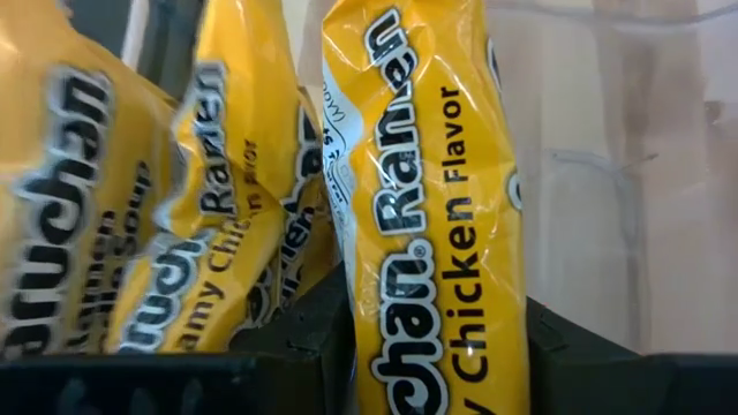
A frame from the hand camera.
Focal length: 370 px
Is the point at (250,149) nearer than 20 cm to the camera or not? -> Yep
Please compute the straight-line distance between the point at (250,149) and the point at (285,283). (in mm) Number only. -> 32
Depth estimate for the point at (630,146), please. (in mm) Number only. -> 195
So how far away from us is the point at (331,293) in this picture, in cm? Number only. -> 8.2
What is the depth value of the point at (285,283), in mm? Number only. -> 90
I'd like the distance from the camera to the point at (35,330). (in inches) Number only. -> 3.0
